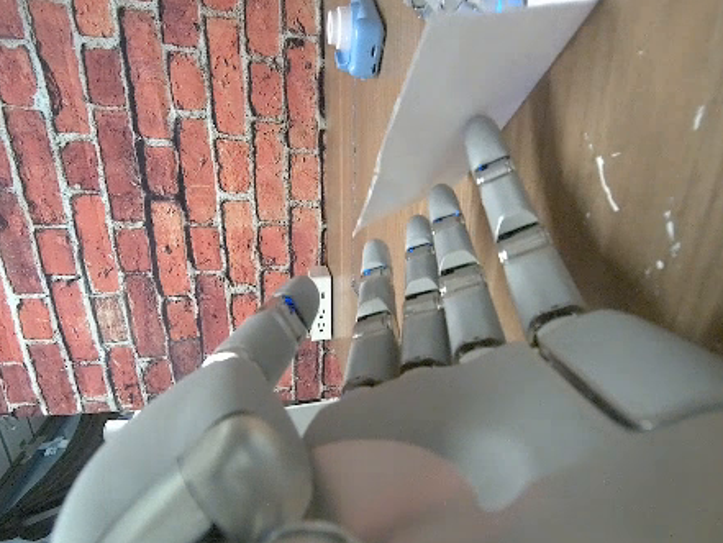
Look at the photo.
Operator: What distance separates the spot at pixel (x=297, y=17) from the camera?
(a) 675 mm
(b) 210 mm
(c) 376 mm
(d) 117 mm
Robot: (a)
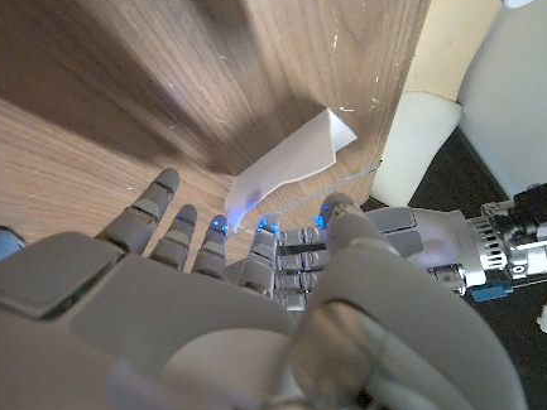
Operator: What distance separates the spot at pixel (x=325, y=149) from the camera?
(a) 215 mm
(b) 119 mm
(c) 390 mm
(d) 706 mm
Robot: (a)
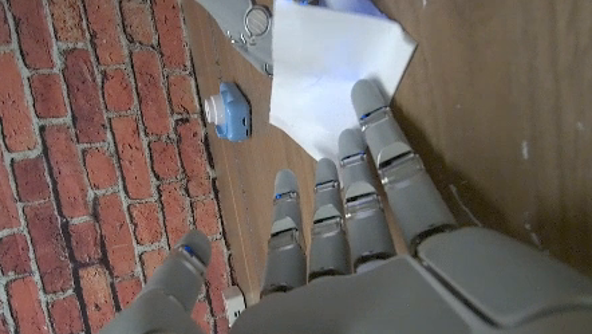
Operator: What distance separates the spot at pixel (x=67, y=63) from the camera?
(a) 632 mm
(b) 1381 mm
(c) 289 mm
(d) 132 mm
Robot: (a)
